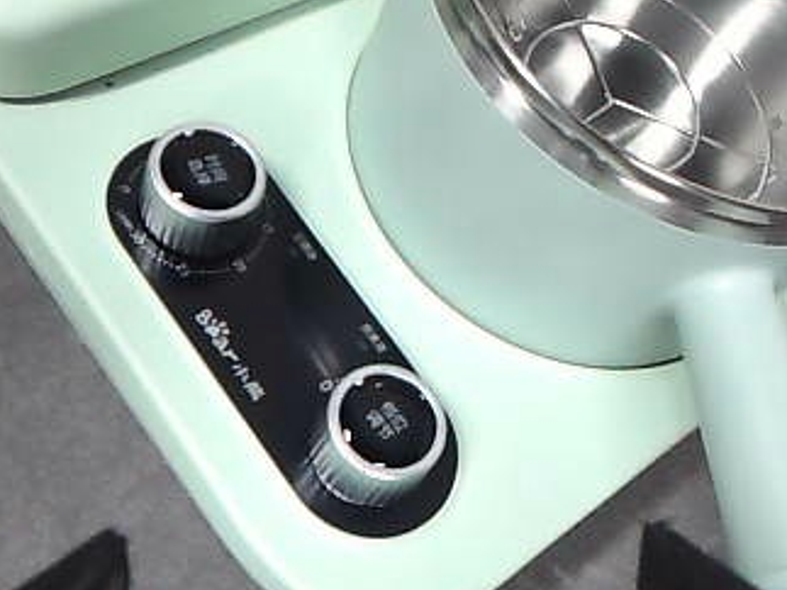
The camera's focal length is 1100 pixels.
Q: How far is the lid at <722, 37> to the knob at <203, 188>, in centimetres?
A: 16.2
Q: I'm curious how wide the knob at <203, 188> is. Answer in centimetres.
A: 3.3
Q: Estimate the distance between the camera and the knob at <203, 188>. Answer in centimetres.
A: 30.1
